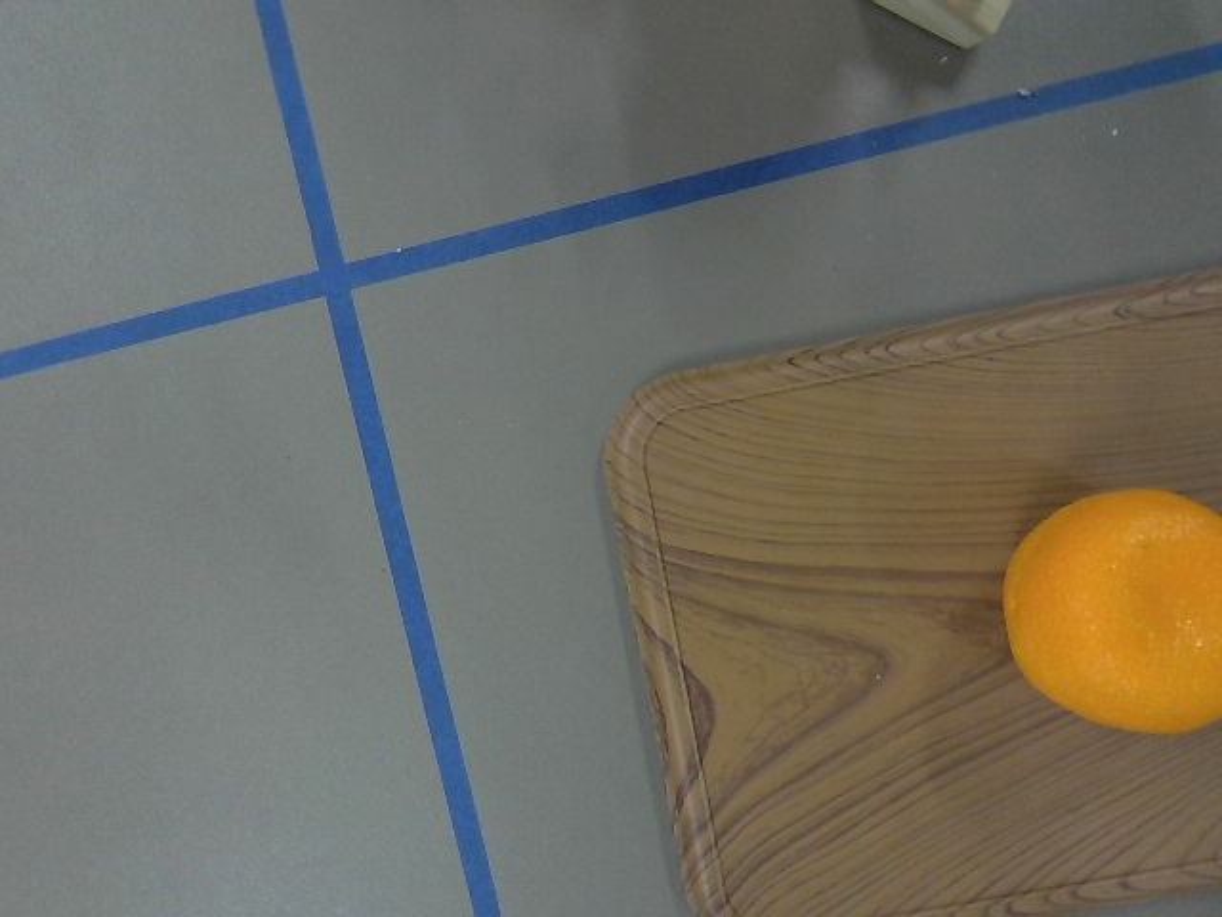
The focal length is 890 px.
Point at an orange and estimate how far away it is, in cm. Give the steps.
Position in the image: (1114, 583)
Opposite edges: (1112, 491), (1112, 725)
Size in pixels = 725 - 491 = 234 px
True size ≈ 7.1 cm
Depth = focal length * true size / size in pixels = 890 * 7.1 / 234 = 27.0 cm
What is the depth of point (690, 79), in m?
0.331
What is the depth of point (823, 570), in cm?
31.6
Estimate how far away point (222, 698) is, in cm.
34.2
